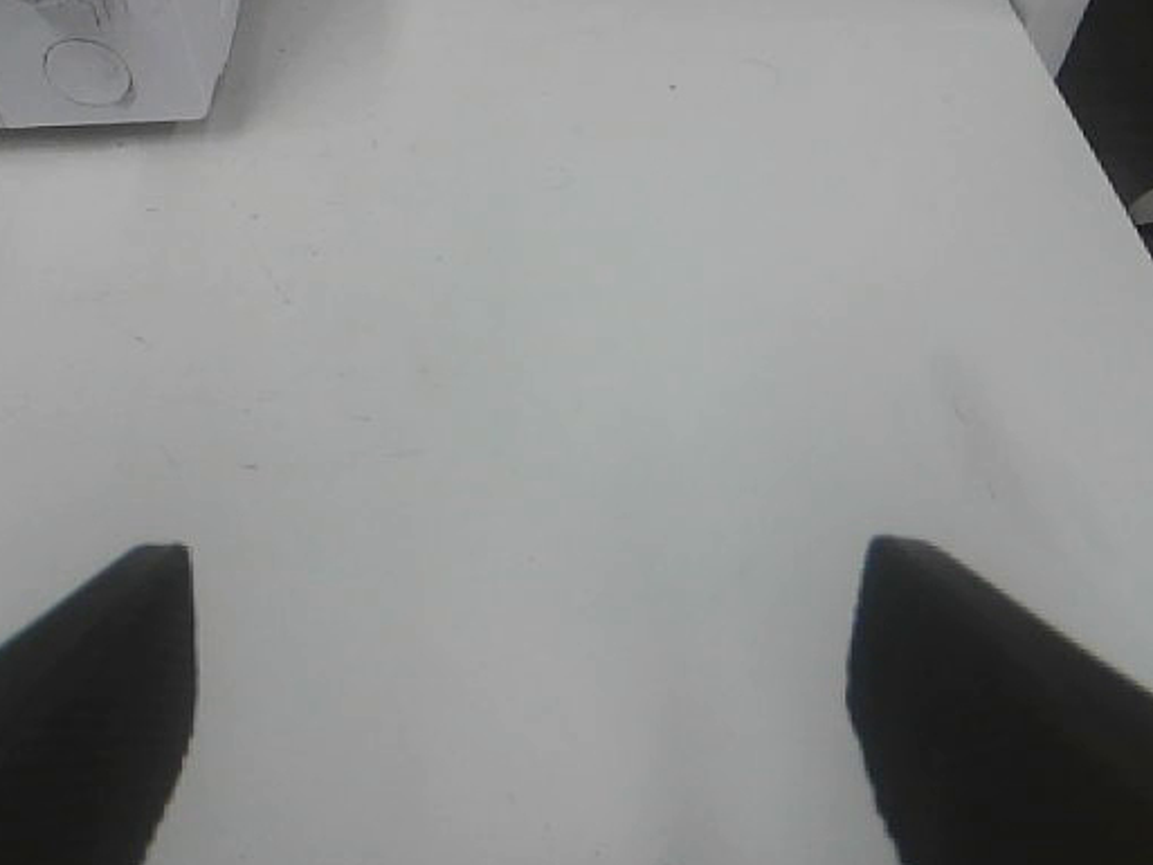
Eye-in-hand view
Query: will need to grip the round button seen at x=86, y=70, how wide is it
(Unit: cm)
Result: Maybe 3.5 centimetres.
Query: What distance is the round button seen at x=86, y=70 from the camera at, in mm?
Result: About 489 millimetres.
